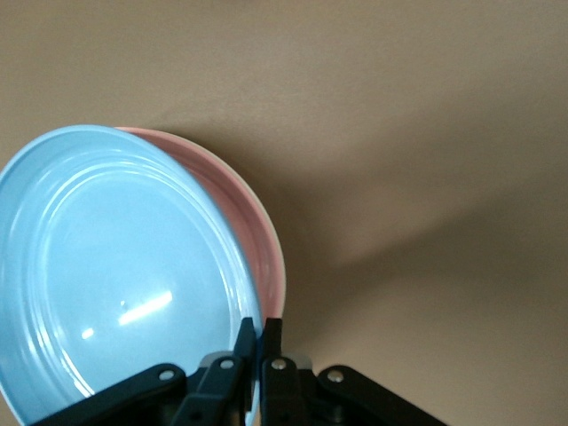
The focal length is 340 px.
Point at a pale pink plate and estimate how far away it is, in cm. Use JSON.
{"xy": [258, 230], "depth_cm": 20.0}
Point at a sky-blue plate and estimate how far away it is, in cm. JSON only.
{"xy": [116, 276], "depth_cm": 16.9}
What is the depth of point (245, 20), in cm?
21.8
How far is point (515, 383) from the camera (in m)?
0.235
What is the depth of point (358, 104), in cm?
21.7
